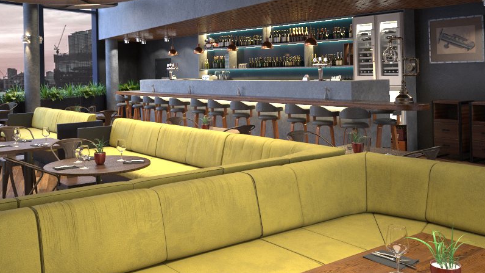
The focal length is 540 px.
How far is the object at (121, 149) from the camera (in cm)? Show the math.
Opposite edges: (120, 139), (122, 161)
Actual span ≈ 22.2 cm
Span in pixels = √((122 - 120)² + (161 - 139)²) = 22 px
Depth = focal length · actual span / span in pixels = 540 · 22.2 / 22 = 544.9 cm
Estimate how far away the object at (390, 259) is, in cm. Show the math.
Opposite edges: (366, 254), (415, 268)
Actual span ≈ 23.3 cm
Span in pixels = √((415 - 366)² + (268 - 254)²) = 51 px
Depth = focal length · actual span / span in pixels = 540 · 23.3 / 51 = 246.7 cm
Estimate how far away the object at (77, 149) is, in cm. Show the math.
Opposite edges: (77, 139), (78, 162)
Actual span ≈ 22.1 cm
Span in pixels = √((78 - 77)² + (162 - 139)²) = 23 px
Depth = focal length · actual span / span in pixels = 540 · 22.1 / 23 = 518.9 cm
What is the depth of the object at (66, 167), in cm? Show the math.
Opposite edges: (53, 168), (78, 165)
Actual span ≈ 23.4 cm
Span in pixels = √((78 - 53)² + (168 - 165)²) = 25 px
Depth = focal length · actual span / span in pixels = 540 · 23.4 / 25 = 505.4 cm
